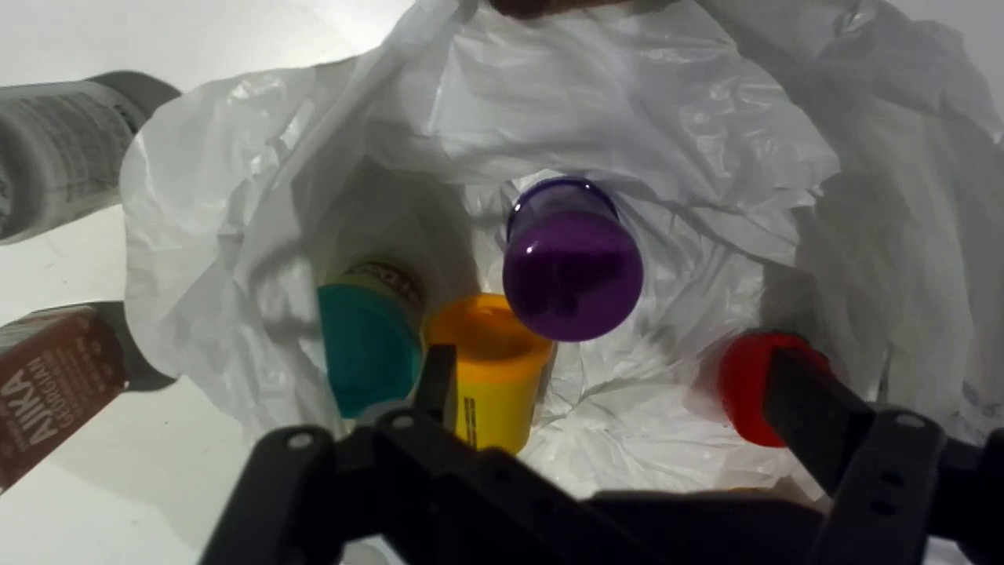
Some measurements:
Question: Tell me how far into the scene the plastic bag at (374, 154) sits, measured from the camera.
Answer: 21.7 cm

Question: Tell me how far into the scene the orange lid at (503, 351) sits, measured from the camera.
Answer: 21.4 cm

Question: Tell me how far into the scene the purple container at (573, 257) sits, measured from the camera.
Answer: 18.0 cm

Question: Tell me how far into the scene the white bottle at (71, 122) sits, measured from the camera.
Answer: 18.8 cm

Question: Test: the purple container at (573, 257) width greater than 2 cm? (yes/no)
Answer: yes

Question: For the log: distance between the white bottle at (71, 122) and the purple container at (573, 257)?
Answer: 16.9 cm

